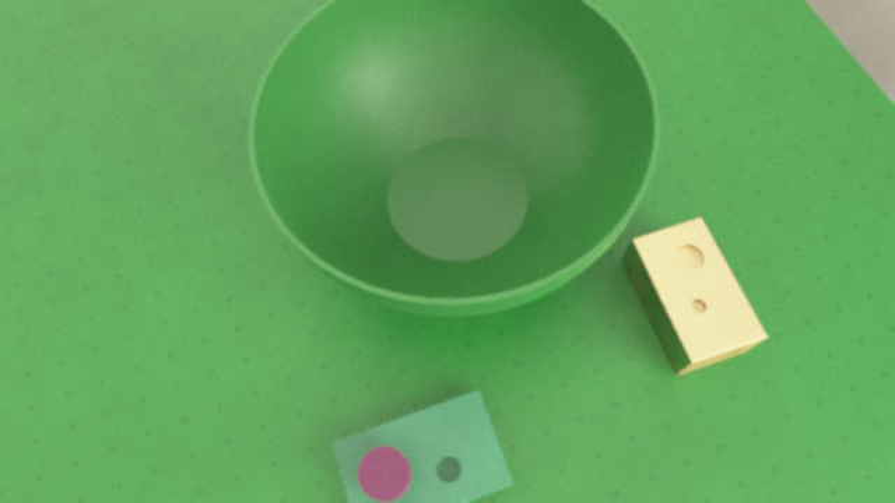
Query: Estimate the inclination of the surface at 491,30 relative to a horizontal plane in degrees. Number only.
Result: 63
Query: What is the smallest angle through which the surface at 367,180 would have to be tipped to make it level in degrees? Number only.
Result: 37
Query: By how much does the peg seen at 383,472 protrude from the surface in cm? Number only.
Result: 1.2
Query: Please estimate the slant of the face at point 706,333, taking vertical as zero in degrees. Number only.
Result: 90
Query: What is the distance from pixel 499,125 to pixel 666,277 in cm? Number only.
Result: 12.4
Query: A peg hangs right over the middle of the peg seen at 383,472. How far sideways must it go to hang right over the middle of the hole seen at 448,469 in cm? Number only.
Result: 2.7
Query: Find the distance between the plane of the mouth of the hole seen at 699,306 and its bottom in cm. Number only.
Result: 0.4
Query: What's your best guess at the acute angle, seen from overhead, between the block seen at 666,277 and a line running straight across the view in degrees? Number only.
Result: 72
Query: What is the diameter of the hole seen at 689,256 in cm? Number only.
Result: 1.3
